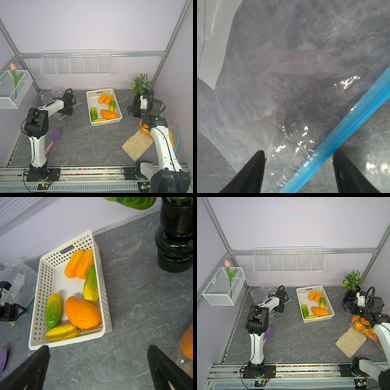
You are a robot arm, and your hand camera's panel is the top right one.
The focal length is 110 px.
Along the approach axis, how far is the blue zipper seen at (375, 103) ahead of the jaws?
6 millimetres forward.
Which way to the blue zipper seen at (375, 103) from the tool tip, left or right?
The blue zipper seen at (375, 103)? right.
